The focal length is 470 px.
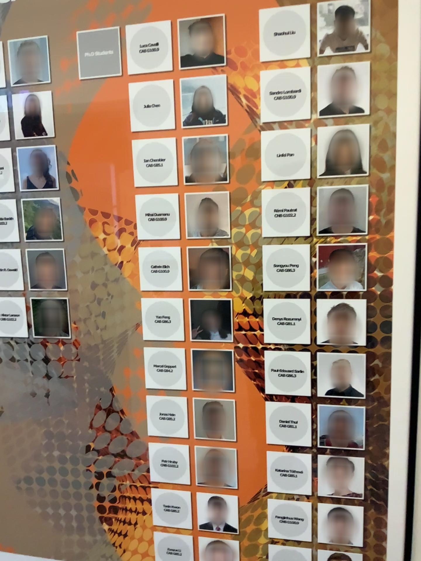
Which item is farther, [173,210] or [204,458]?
[204,458]

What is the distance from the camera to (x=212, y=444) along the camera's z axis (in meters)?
0.82

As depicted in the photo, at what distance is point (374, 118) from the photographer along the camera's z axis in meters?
0.69

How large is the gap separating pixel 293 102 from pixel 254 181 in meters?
0.13

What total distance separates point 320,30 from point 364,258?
13.6 inches

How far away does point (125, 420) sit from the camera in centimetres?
85

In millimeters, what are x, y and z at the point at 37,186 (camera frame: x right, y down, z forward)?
(-303, -155, 823)

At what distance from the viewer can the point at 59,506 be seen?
91 centimetres

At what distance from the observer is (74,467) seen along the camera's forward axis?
0.89m

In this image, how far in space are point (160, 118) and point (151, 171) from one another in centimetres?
8

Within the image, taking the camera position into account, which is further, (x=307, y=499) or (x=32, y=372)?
(x=32, y=372)

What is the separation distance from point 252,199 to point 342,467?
47cm

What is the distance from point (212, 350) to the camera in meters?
0.80

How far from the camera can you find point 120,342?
2.73 ft

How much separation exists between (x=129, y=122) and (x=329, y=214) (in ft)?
1.17

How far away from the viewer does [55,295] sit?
33.3 inches

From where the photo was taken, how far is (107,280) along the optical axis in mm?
818

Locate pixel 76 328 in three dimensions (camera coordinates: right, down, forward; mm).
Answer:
(-240, 98, 845)

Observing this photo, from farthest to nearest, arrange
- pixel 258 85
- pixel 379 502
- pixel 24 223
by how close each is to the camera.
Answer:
1. pixel 24 223
2. pixel 379 502
3. pixel 258 85

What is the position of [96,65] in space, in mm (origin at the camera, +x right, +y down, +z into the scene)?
(-186, -343, 769)

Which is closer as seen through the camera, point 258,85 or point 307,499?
point 258,85

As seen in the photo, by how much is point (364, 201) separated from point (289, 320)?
219 mm

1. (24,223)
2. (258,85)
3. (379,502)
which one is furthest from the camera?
(24,223)
